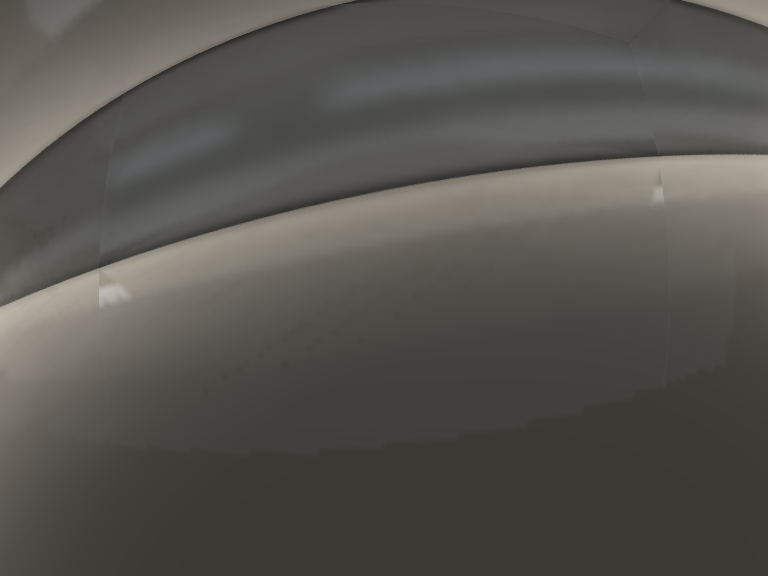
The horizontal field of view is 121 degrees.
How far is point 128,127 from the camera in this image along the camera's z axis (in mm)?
130

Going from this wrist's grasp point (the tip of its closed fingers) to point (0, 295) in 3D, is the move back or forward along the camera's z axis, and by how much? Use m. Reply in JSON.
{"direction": "forward", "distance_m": 0.023}

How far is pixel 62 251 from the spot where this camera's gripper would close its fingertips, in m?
0.21

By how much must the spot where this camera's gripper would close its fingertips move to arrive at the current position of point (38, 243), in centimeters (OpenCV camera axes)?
(-23.2, -3.9, 0.1)

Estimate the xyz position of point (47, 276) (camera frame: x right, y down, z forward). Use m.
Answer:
(-0.228, -0.008, 0.171)

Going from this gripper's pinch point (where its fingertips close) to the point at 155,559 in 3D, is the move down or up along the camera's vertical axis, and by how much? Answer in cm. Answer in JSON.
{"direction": "down", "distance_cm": 2.3}

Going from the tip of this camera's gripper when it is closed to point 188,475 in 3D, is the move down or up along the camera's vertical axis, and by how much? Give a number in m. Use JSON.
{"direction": "down", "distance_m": 0.016}

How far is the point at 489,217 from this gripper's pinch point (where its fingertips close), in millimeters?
71

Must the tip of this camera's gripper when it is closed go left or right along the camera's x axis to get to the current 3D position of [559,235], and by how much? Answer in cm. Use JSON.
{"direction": "right", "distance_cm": 3.5}

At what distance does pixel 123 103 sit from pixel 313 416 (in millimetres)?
171

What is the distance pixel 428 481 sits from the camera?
35 mm

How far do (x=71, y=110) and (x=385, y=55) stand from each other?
137mm

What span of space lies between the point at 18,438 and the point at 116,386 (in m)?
0.03

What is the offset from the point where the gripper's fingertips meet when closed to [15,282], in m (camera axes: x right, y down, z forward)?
(-0.288, -0.014, 0.016)

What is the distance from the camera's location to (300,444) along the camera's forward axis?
0.04m

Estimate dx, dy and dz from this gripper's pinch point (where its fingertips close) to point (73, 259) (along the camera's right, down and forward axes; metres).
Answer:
(-0.197, -0.027, 0.007)

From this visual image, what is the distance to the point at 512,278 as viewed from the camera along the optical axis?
0.221ft

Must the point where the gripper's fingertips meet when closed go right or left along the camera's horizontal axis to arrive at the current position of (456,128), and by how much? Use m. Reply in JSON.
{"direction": "right", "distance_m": 0.022}

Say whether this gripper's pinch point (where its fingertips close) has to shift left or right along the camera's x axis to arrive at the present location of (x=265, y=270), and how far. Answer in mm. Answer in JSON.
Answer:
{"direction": "left", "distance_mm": 40}

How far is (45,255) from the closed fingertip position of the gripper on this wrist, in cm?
23.0
